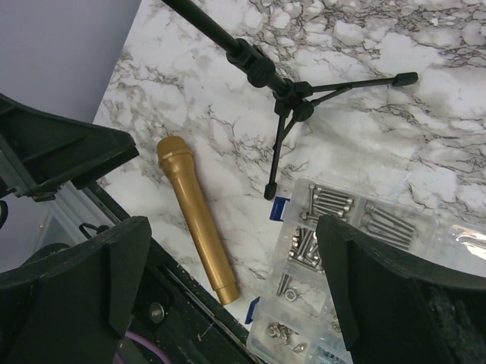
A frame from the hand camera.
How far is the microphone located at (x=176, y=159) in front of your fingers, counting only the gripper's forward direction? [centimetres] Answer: 19.8 cm ahead.
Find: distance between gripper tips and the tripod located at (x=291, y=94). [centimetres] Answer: Something like 18.1 cm.
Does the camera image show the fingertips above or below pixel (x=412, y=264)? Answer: In the camera image, the fingertips are above pixel (x=412, y=264).
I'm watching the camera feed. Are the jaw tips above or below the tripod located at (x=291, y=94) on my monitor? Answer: In the photo, the jaw tips are below the tripod located at (x=291, y=94).
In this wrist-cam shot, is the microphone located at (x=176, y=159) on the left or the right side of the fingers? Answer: Going by the photo, left.
